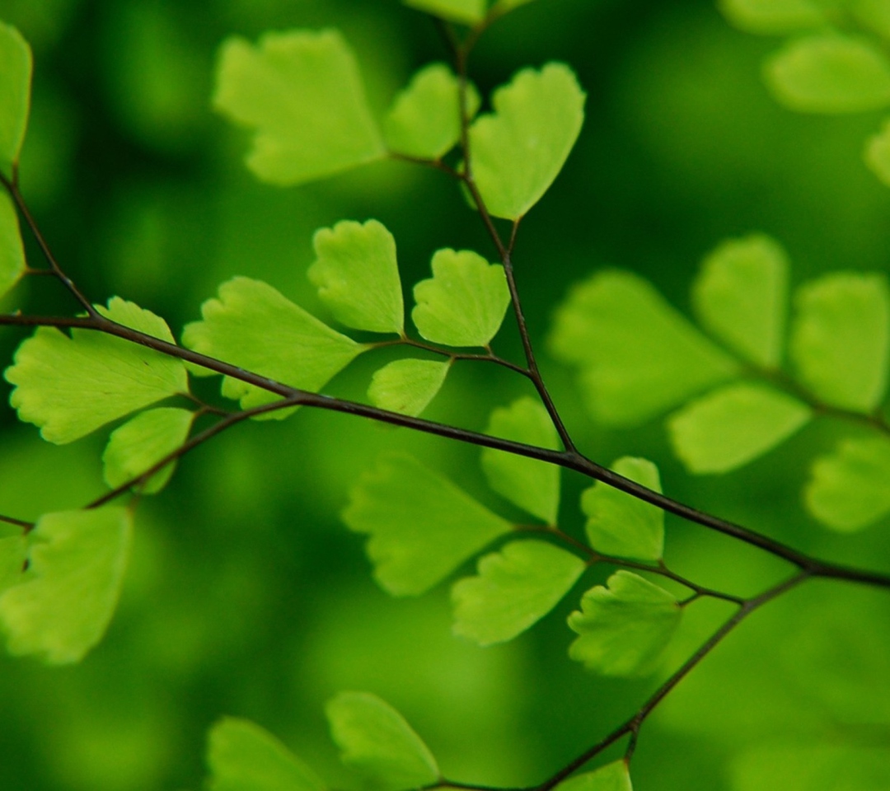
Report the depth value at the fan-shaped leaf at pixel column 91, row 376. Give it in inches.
3.1 in
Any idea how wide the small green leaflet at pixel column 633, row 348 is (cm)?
1.3 cm
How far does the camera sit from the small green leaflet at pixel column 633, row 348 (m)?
0.118 m
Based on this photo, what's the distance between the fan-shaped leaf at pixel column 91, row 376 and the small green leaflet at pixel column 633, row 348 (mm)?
56 mm
